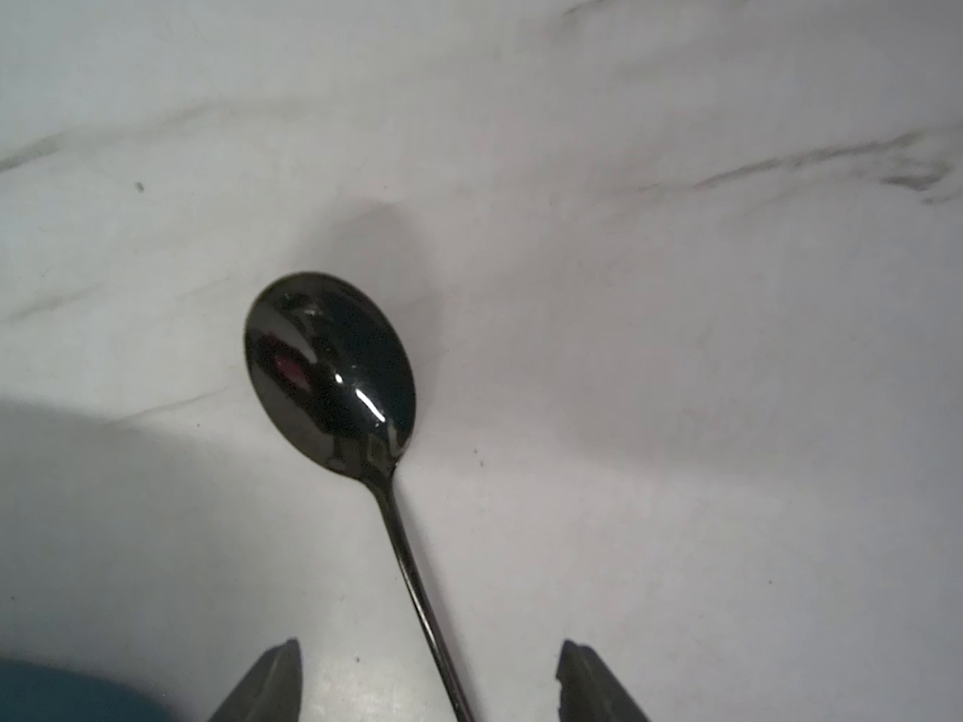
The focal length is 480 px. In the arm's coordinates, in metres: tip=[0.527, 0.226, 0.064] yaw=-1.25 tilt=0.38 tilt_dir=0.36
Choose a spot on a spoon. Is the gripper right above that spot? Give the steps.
Spoon: at (330, 372)
Where the gripper would land: (432, 578)
Gap right in the picture: about -0.023 m
Gap up in the picture: about 0.055 m
Picture right, in the arm's axes = (cos(yaw), sin(yaw)) = (cos(-1.25), sin(-1.25)) = (0.315, -0.949)
Picture up, in the arm's axes = (-sin(yaw), cos(yaw)) = (0.949, 0.315)
Move = gap right * picture right + gap up * picture up = -0.023 * (0.315, -0.949) + 0.055 * (0.949, 0.315) = (0.045, 0.039) m
Goal = tip + move = (0.527, 0.226) + (0.045, 0.039) = (0.572, 0.265) m
Length of the move = sqrt(0.045^2 + 0.039^2) = 0.060 m
Lined up (within 0.02 m)? 0.060 >= 0.02, so no
